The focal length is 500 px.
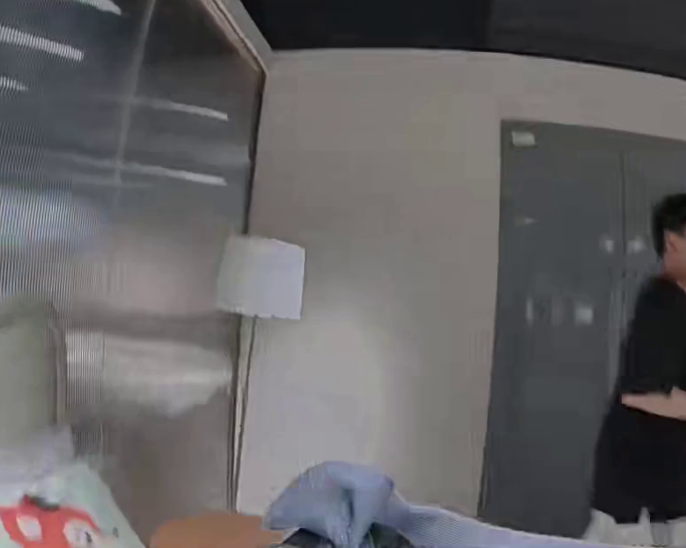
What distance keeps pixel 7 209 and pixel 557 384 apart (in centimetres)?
252.6

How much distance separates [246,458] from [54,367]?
162.4cm

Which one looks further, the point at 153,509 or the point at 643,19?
the point at 643,19

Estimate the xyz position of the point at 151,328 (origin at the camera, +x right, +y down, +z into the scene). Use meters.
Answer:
(-0.747, 0.204, 1.859)

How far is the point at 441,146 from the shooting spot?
8.824 feet

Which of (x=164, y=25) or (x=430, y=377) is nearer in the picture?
(x=164, y=25)

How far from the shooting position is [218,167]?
2.434m

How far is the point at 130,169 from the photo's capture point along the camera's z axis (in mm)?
1693

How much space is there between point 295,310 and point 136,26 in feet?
4.190

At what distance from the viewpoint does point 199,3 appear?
2068 millimetres

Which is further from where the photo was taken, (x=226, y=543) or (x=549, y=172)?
(x=549, y=172)

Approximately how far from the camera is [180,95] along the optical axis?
6.567ft

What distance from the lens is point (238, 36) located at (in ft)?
8.112

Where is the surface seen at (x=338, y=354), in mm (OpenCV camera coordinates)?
(-24, 428, 2624)

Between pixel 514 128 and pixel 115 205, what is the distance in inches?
82.61

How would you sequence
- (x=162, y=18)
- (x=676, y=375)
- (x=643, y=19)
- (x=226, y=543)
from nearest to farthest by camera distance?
(x=676, y=375) < (x=226, y=543) < (x=162, y=18) < (x=643, y=19)

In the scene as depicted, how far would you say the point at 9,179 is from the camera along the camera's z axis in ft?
3.629

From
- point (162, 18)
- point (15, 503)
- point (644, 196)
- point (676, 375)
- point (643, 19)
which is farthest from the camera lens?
point (644, 196)

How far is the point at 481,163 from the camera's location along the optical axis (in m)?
2.640

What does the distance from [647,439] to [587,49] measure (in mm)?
2249

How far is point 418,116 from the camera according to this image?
273.4cm

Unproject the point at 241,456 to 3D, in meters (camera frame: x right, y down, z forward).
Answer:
(-0.567, 1.002, 2.610)

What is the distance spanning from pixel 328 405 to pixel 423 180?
132.0 cm
